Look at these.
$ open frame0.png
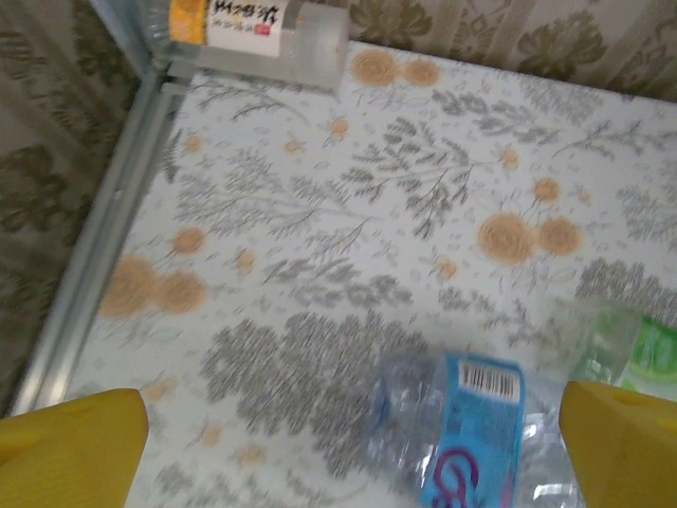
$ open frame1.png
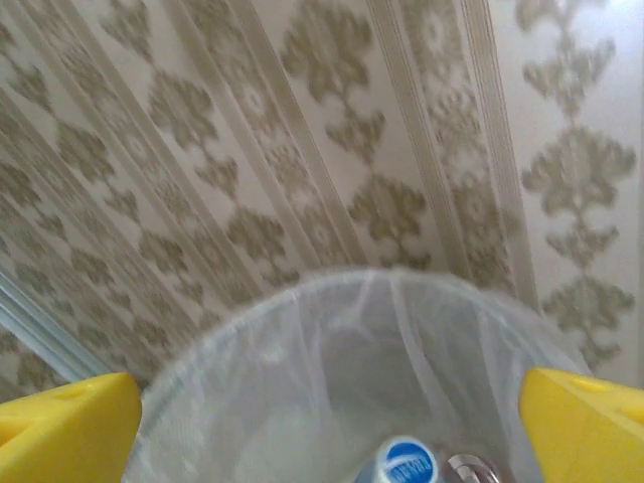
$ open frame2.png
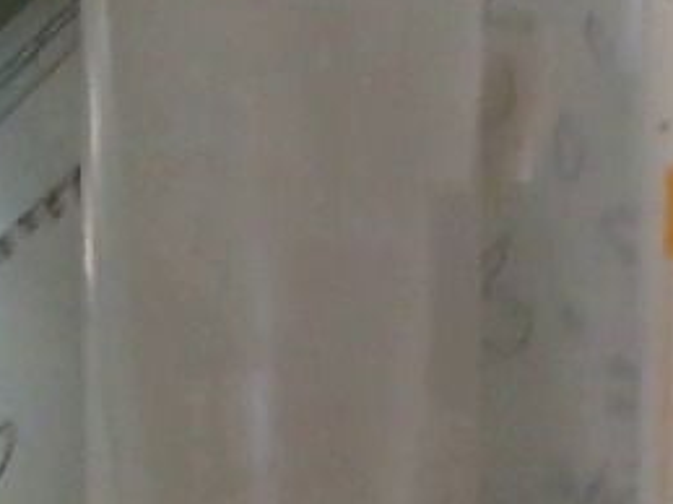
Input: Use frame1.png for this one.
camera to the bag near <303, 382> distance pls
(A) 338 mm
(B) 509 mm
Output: (A) 338 mm
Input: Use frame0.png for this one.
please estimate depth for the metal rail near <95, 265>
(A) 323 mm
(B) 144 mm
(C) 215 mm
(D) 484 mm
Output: (A) 323 mm
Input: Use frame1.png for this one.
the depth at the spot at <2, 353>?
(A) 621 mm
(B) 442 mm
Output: (A) 621 mm
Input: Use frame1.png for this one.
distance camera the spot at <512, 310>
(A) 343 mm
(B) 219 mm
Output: (B) 219 mm
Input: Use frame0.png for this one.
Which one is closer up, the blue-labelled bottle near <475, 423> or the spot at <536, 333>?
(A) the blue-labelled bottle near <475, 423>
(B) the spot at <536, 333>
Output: (A) the blue-labelled bottle near <475, 423>
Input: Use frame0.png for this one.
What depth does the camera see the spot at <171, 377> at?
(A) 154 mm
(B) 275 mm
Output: (B) 275 mm
